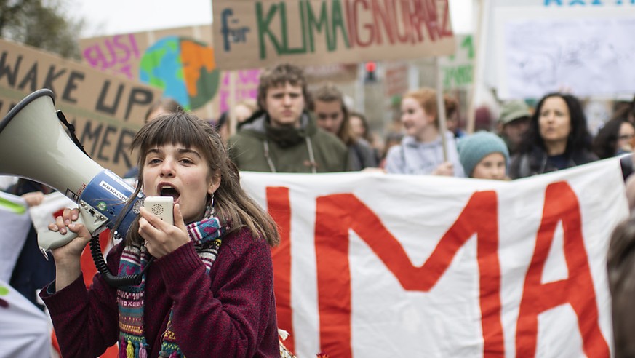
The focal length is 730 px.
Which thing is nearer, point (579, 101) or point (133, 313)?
point (133, 313)

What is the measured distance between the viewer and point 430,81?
123ft

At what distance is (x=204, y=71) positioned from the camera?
7.48m

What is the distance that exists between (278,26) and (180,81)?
9.96ft

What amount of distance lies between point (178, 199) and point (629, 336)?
1.24m

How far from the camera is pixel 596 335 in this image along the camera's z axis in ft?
10.0

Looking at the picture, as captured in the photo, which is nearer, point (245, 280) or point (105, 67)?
point (245, 280)

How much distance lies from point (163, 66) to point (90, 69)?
2.93 metres

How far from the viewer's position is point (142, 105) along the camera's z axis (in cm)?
479

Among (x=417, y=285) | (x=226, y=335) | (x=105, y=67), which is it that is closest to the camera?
(x=226, y=335)

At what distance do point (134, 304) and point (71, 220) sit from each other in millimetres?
311

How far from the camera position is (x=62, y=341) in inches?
79.1

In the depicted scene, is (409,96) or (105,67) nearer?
(409,96)

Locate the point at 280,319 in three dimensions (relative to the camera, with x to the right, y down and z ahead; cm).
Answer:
(-16, 60, 311)

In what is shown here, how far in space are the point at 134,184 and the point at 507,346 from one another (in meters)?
1.67

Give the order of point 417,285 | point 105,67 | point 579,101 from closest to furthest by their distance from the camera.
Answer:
point 417,285
point 579,101
point 105,67

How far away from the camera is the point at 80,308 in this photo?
2.00 meters

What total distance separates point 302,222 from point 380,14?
205 cm

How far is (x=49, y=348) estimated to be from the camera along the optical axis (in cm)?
316

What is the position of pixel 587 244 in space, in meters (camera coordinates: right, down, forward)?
(1.17, 0.28, 3.16)

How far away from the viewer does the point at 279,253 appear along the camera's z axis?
316cm

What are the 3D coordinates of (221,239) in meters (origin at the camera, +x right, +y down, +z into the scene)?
(-0.26, 0.16, 1.95)

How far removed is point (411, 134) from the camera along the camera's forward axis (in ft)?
15.6
